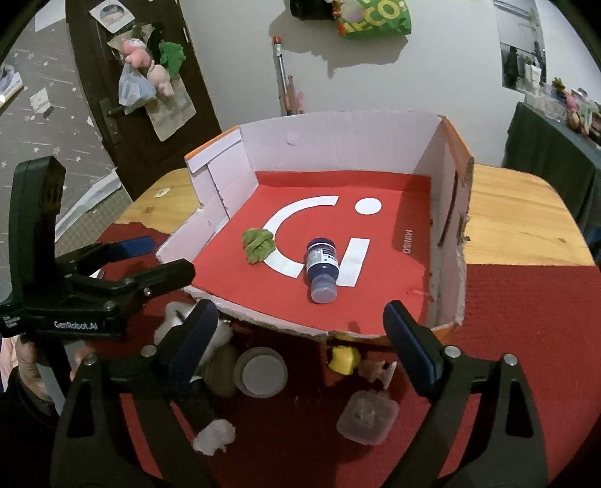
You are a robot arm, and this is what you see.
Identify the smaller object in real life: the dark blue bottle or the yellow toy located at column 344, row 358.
yellow toy
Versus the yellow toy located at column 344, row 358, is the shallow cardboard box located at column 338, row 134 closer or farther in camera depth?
farther
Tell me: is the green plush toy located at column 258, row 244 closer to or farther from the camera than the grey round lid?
farther
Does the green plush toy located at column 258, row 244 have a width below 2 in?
Yes.
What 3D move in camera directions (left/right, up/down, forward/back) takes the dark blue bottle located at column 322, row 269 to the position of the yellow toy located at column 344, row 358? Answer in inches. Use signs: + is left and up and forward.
(-0.5, -2.2, -1.9)
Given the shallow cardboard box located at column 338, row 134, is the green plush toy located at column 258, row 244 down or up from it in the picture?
down
